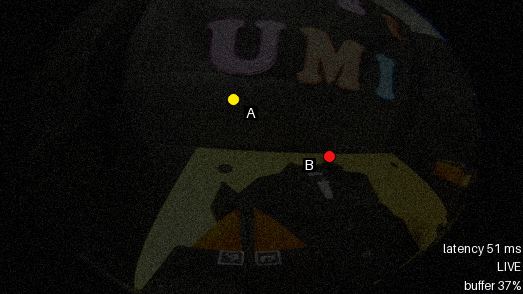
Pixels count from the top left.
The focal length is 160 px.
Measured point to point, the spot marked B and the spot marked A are 50.9 cm apart.
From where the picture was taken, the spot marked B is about 66.9 cm away.
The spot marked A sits 56.7 cm from the camera.
